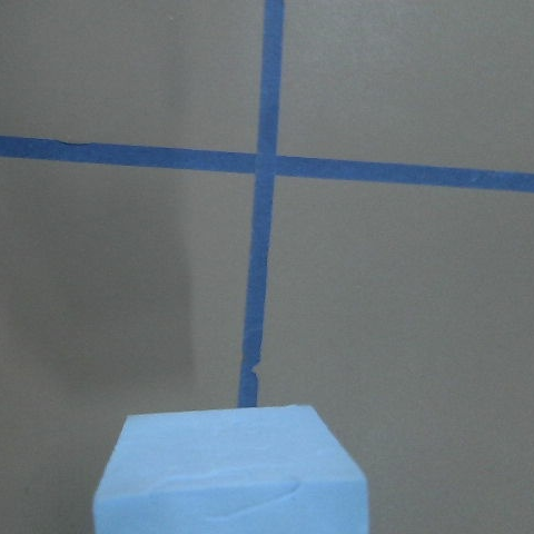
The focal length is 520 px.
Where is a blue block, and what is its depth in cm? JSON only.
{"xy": [243, 470], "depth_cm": 13.5}
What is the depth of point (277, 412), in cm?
16.9
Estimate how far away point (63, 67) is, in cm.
25.0
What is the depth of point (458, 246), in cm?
26.8
